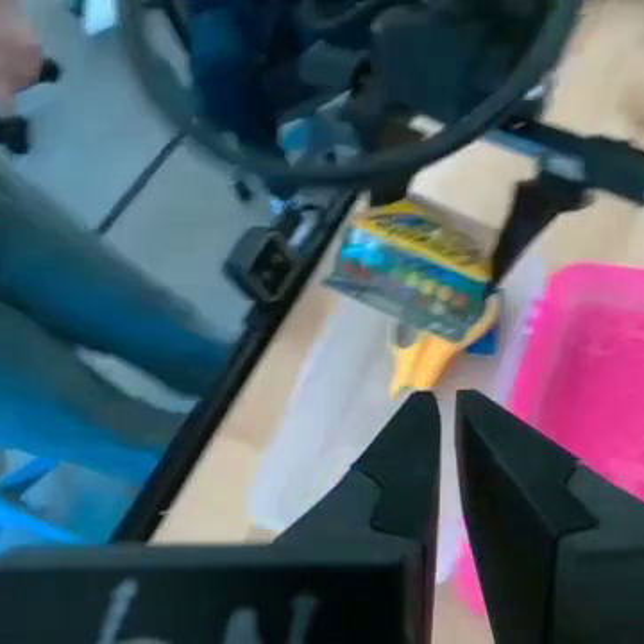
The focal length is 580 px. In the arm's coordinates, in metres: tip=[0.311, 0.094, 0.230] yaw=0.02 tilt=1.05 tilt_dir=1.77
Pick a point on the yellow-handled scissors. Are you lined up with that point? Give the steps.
Yellow-handled scissors: pixel (424, 351)
Where the gripper would land if lowered vertically: (557, 637)
Error right in the picture: about -0.059 m
Error up in the picture: about 0.172 m
Picture right, in the arm's axes = (cos(yaw), sin(yaw)) = (cos(0.02), sin(0.02)) = (1.000, 0.020)
Picture up, in the arm's axes = (-sin(yaw), cos(yaw)) = (-0.020, 1.000)
Move = error right * picture right + error up * picture up = -0.059 * (1.000, 0.020) + 0.172 * (-0.020, 1.000) = (-0.062, 0.171) m
Goal = tip + move = (0.311, 0.094) + (-0.062, 0.171) = (0.249, 0.265) m
Distance to move = sqrt((-0.062)^2 + 0.171^2) = 0.182 m
Lined up (within 0.02 m)? 0.182 >= 0.02, so no
